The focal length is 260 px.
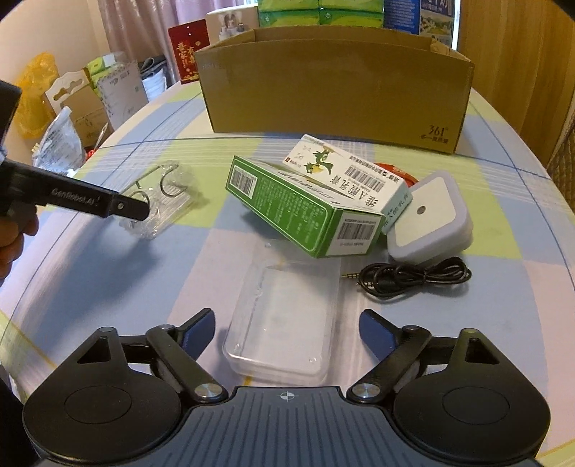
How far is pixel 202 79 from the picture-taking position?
28.7cm

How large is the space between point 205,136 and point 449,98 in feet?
1.088

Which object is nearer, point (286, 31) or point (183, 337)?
point (183, 337)

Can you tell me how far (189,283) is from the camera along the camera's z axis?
19.9 cm

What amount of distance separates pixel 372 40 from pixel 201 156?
14.01 inches

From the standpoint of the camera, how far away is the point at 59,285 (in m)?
0.206

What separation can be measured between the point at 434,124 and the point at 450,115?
0.024 metres

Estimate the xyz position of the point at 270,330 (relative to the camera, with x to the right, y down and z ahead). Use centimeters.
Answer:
(-1.1, 5.4, 17.1)

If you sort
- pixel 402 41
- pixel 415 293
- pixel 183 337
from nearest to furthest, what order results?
pixel 183 337 → pixel 415 293 → pixel 402 41

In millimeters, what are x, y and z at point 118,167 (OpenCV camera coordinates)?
(-256, -122, 337)

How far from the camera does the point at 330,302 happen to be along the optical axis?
180mm

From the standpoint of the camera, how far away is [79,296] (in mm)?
197

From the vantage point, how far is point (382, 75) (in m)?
0.236

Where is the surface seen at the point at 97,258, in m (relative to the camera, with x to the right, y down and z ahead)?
(-0.193, 0.010, 0.225)

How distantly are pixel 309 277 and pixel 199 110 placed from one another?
15.88 inches

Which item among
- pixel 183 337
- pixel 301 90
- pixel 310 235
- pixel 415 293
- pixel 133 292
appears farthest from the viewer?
pixel 301 90

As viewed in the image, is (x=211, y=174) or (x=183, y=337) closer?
(x=183, y=337)

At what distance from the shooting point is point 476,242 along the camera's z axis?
0.198m

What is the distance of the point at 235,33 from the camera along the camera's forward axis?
46.1 centimetres

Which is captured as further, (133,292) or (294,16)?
(294,16)

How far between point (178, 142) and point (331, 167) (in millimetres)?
262

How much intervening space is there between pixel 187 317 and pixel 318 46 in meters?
0.290

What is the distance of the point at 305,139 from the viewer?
250 millimetres
